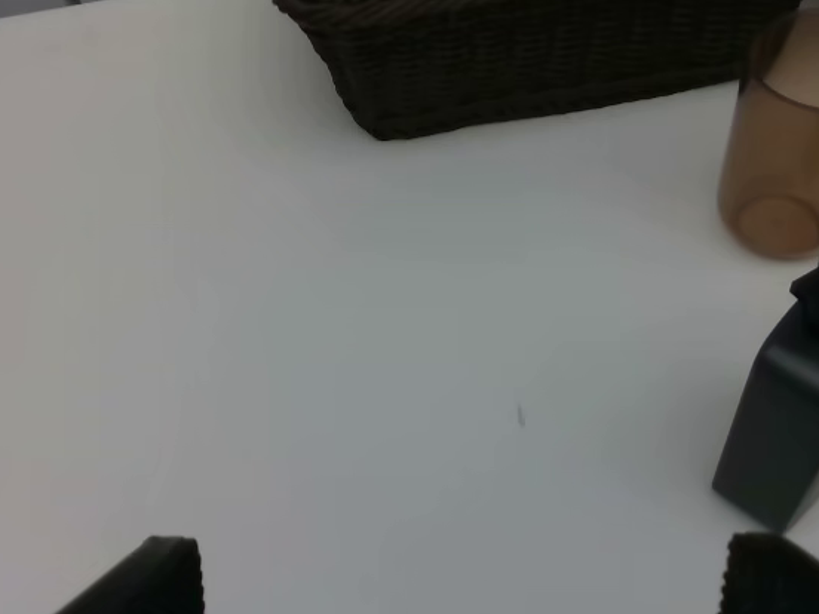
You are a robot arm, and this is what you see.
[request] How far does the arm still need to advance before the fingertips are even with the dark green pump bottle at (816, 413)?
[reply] 15 centimetres
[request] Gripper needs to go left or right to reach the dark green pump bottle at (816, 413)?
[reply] Right
